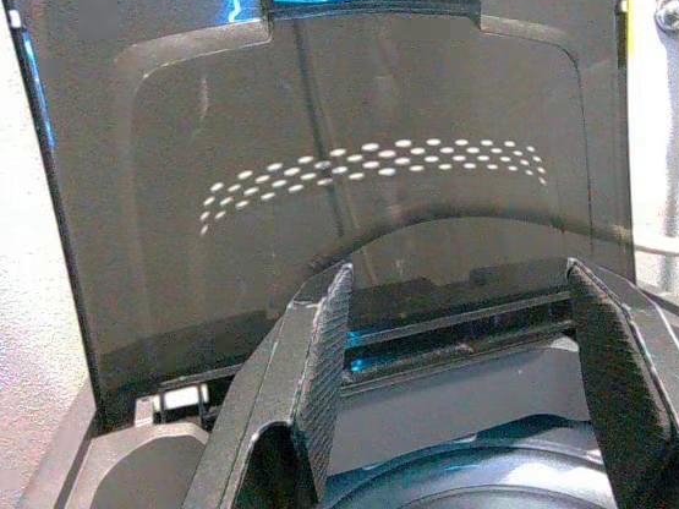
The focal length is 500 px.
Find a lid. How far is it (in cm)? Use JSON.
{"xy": [264, 110], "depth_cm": 33.1}
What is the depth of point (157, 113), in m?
0.309
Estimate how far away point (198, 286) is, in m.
0.336
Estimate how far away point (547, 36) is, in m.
0.385
